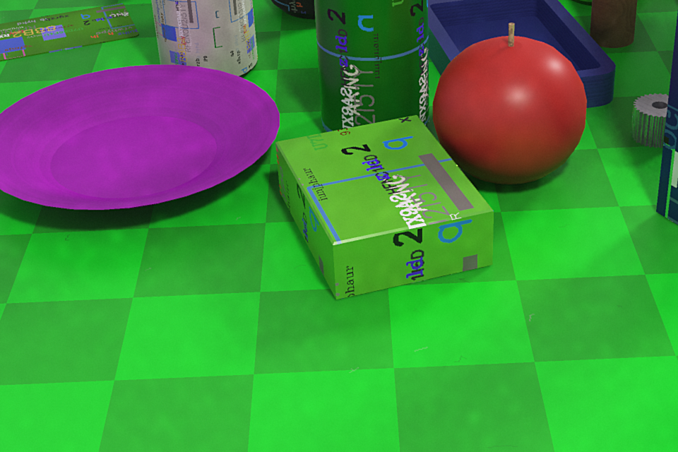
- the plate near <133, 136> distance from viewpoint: 24 in
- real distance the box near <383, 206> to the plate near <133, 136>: 7 in
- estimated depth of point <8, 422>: 17 in
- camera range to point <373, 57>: 22 in
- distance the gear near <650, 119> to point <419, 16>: 5 in
